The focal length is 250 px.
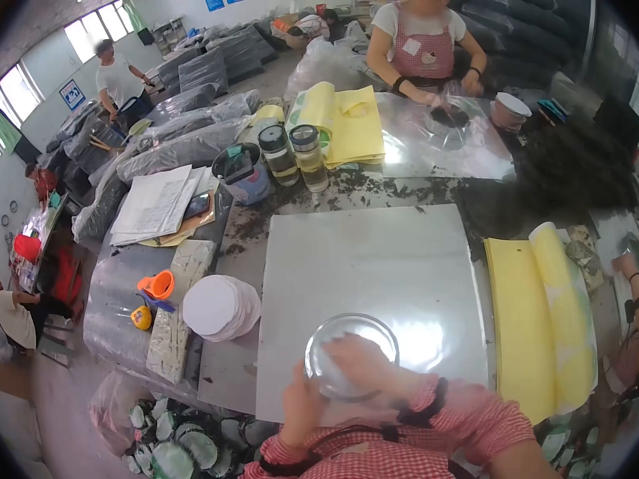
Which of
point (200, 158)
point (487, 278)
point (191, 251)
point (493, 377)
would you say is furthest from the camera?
point (200, 158)

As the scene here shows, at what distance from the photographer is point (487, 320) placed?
438 mm

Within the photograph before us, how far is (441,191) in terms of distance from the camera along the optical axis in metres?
0.63

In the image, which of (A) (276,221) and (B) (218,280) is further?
(A) (276,221)

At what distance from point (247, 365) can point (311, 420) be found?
21.4 cm

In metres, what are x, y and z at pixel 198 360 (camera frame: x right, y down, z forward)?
(-0.307, 0.304, 0.510)

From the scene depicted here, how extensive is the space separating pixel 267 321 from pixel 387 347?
26.9 centimetres

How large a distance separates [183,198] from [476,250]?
88.9 cm

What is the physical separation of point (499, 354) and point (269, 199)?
73.2cm

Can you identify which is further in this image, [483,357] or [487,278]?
[487,278]

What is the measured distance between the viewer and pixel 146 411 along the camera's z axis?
0.93 metres

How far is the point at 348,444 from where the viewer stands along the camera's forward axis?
331 millimetres

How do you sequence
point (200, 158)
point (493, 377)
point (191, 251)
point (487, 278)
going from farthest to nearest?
point (200, 158), point (191, 251), point (487, 278), point (493, 377)

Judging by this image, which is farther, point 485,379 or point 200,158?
point 200,158

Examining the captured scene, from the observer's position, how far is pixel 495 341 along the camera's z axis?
0.41 metres

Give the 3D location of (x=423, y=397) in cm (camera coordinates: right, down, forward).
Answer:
(16.0, 24.4, 29.5)

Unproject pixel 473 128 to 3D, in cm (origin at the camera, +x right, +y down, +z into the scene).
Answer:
(55.0, -39.8, 68.0)

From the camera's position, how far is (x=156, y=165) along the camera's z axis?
850mm

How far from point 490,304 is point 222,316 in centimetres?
60.0

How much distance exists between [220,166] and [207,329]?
45.9cm

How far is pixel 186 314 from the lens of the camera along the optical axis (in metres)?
0.47

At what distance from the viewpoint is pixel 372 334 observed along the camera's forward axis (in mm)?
465

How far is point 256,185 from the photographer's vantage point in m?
0.66
